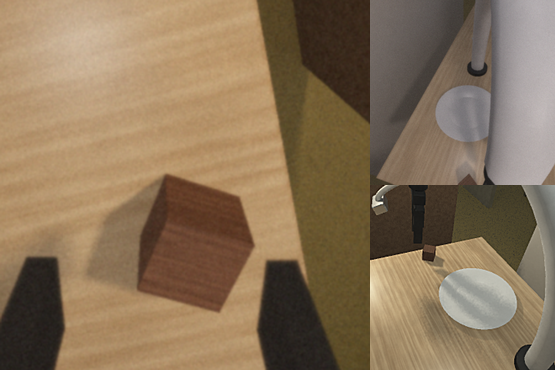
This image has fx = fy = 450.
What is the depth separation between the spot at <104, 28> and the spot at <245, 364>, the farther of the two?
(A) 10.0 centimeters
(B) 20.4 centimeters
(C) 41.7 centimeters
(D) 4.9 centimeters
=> (A) 10.0 centimeters
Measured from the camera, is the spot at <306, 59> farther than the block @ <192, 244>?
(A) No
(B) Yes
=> (B) Yes
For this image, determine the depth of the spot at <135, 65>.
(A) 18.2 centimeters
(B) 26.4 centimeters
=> (A) 18.2 centimeters
